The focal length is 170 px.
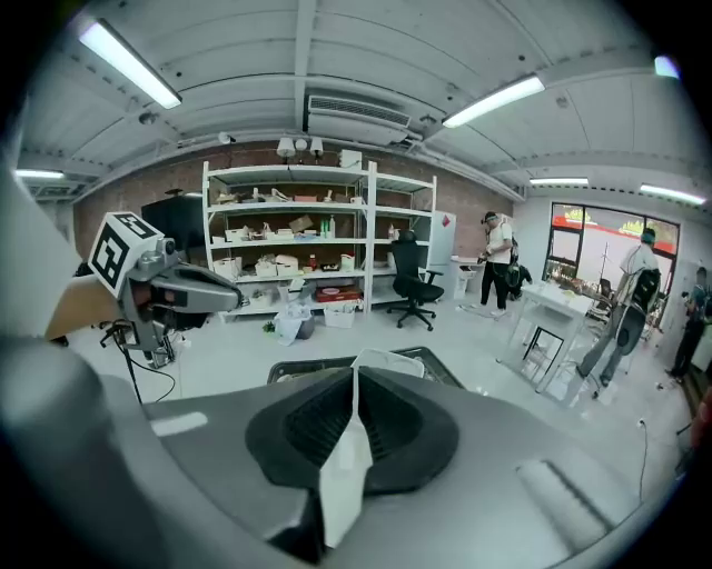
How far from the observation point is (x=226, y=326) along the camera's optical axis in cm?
180.2

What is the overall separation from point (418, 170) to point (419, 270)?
5.942 feet

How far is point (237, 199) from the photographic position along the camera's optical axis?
1608 mm

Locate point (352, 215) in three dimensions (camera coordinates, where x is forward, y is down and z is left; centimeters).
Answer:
(248.9, -108.1, 6.9)

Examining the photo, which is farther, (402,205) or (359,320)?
(402,205)

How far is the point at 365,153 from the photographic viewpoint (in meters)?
2.225

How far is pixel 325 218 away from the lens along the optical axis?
235.1 cm

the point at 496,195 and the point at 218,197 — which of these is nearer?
the point at 218,197

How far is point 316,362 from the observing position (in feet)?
1.880

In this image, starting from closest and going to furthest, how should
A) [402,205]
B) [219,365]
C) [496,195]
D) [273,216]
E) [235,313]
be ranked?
[219,365]
[235,313]
[273,216]
[402,205]
[496,195]

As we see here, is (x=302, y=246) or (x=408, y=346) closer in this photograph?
(x=408, y=346)

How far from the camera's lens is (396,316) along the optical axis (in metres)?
2.305

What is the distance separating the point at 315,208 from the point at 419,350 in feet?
6.568

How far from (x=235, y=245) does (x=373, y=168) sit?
184.8 cm

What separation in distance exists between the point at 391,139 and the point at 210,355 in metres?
3.463

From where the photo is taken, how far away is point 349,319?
2002 millimetres

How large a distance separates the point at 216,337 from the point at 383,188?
3.100 meters

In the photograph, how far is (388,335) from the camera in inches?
74.24

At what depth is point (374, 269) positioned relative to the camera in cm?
233.9

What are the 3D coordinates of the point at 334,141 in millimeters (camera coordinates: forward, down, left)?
(1965, -2053, 319)

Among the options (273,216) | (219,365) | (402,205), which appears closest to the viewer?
(219,365)

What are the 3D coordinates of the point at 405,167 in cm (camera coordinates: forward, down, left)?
(245.2, -199.9, -83.4)

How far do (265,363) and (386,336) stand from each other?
4.264 feet
